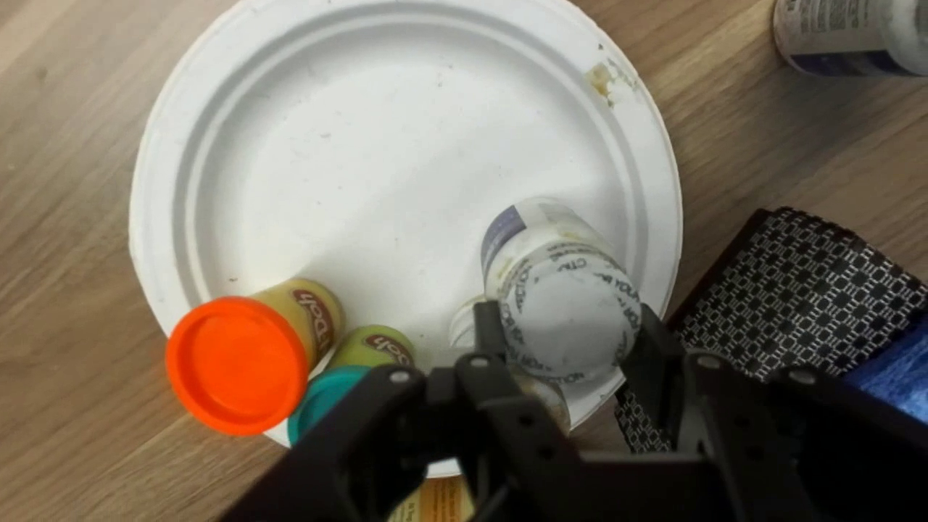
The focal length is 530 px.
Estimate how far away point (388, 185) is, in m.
0.22
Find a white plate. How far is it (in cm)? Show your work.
Location: (362, 120)
Opposite edges: (135, 175), (676, 175)
Size in pixels = 676 - 135 = 541 px
Real size: about 20.6 cm
Distance from the camera = focal length * real size / size in pixels = 530 * 20.6 / 541 = 20.2 cm
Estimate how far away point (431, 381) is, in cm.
12.6
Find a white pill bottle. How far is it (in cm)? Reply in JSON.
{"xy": [842, 37], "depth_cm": 17.0}
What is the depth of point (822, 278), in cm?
17.8
